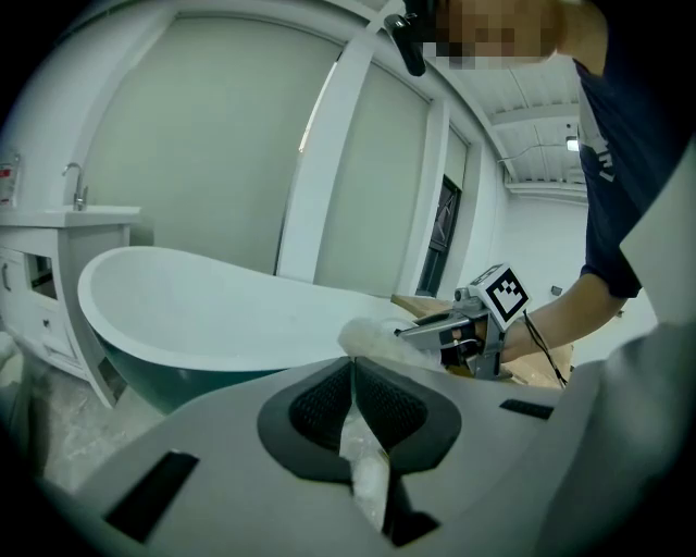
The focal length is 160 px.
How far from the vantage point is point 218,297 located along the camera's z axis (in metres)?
0.632

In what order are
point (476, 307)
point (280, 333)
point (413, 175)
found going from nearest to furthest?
point (476, 307)
point (280, 333)
point (413, 175)

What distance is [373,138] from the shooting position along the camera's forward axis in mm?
991

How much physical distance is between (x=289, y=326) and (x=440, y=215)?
200.2 cm

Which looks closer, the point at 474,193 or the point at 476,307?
the point at 476,307

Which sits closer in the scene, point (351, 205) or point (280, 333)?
point (280, 333)

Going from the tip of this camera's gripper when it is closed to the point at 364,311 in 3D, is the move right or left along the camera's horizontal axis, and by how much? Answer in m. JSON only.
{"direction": "right", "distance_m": 0.088}

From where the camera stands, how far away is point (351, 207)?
1076mm

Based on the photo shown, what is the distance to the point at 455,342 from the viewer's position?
0.617 feet

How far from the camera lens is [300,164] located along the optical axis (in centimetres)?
78.2

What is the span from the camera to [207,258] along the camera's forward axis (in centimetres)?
59.9

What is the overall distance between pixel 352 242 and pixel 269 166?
71.7cm

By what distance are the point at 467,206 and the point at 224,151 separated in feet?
7.568

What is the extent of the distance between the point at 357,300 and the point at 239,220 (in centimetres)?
83.4

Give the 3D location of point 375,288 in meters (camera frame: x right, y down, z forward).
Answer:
(0.215, 0.088, 1.364)

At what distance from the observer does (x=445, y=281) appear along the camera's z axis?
1.861m

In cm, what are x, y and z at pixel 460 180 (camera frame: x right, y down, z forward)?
(132.9, -118.6, 158.7)

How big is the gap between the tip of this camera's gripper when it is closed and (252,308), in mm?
795

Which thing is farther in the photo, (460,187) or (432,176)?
(460,187)

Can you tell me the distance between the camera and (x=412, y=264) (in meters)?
1.300

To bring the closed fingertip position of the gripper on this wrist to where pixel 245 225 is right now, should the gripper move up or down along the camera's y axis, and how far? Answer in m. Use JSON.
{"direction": "up", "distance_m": 0.351}

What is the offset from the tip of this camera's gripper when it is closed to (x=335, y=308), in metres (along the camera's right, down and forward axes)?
(-0.093, 0.123, 0.843)

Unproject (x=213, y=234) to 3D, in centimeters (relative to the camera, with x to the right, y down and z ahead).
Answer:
(-75.0, -24.3, 73.8)

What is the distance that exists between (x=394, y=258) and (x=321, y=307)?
780 mm

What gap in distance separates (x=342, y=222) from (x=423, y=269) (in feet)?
4.092

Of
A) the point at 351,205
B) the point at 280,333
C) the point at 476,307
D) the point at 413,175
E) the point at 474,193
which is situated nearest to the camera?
the point at 476,307

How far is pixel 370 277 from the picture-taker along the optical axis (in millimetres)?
1308
